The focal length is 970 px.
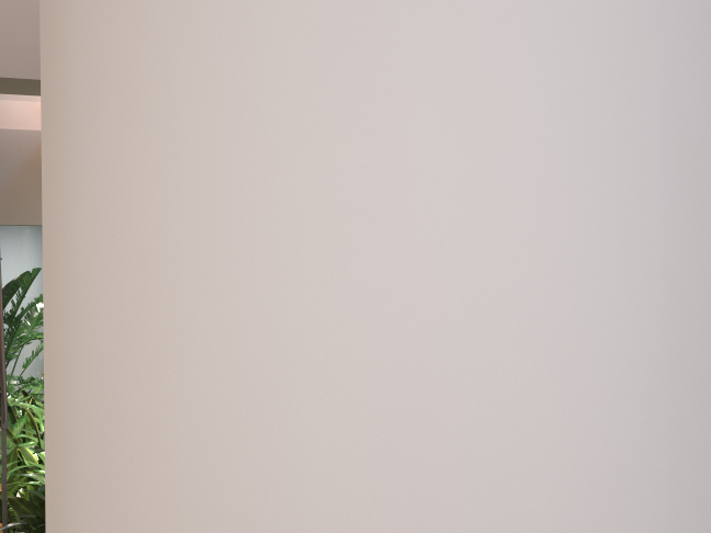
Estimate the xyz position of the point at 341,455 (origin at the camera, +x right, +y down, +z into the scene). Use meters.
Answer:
(0.00, 0.06, 0.31)

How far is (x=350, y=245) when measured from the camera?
0.32 meters

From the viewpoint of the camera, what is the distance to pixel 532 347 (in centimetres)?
32

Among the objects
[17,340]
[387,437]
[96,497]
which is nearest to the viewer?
[387,437]

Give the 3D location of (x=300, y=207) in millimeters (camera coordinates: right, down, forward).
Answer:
(-18, -19, 321)

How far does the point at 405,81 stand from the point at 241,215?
7cm

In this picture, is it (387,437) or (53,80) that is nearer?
(387,437)

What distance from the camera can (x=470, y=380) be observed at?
1.04 feet

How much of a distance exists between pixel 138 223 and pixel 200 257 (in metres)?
0.03

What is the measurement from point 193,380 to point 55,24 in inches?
6.6

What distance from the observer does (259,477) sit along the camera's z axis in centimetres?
32

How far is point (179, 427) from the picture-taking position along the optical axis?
333 mm

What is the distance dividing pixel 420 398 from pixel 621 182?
0.10m

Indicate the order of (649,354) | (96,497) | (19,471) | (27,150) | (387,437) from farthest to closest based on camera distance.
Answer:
(27,150) → (19,471) → (96,497) → (649,354) → (387,437)

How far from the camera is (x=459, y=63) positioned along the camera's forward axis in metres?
0.32

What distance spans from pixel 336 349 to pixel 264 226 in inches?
1.9

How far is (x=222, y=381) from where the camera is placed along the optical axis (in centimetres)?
33

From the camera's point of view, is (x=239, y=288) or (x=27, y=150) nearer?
(x=239, y=288)

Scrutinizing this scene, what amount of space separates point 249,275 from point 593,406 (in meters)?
0.12

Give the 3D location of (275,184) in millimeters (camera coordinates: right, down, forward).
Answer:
(-26, -27, 324)

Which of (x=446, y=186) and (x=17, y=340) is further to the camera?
(x=17, y=340)

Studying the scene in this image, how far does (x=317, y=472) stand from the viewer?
12.4 inches

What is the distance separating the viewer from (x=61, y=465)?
391mm
